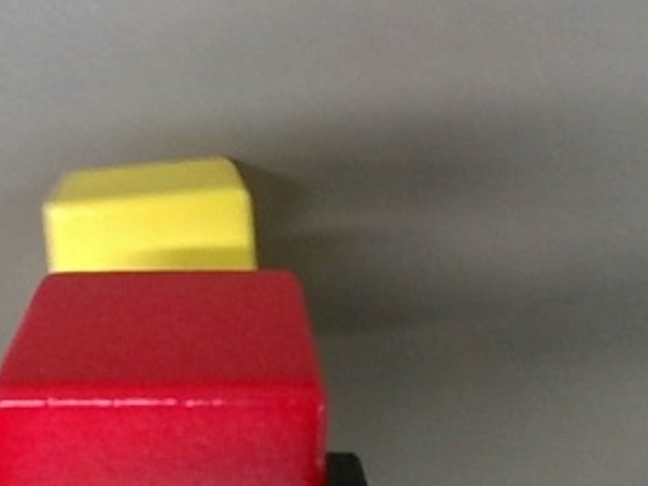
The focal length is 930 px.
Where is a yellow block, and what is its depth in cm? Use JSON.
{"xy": [151, 215], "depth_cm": 23.4}
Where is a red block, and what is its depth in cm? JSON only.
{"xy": [156, 399], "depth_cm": 13.4}
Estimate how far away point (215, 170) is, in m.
0.26
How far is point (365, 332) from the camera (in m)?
0.29
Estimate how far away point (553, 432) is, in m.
0.30
